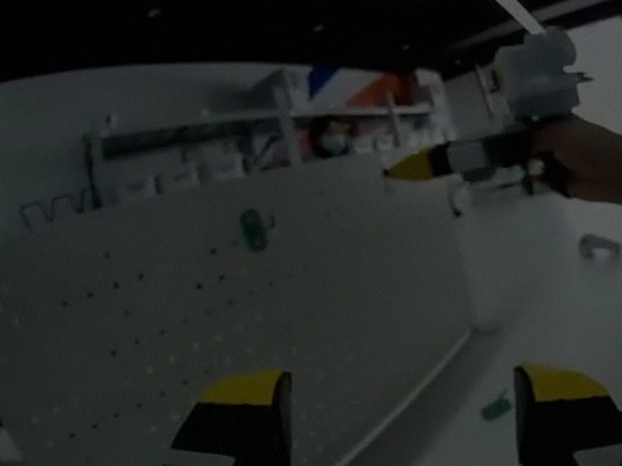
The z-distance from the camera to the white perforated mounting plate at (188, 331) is thirty-two centimetres.
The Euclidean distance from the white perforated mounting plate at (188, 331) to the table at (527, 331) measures fifty-five centimetres.
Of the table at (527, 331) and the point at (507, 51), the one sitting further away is the table at (527, 331).
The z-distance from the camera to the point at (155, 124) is two hundred eighteen centimetres.
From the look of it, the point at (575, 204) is one hundred twenty-five centimetres from the camera.
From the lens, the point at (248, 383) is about ten centimetres away.
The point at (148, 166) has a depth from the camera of two hundred sixty-one centimetres.
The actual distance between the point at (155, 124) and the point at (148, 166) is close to fifty-three centimetres.
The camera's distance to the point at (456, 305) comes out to sixty-one centimetres.
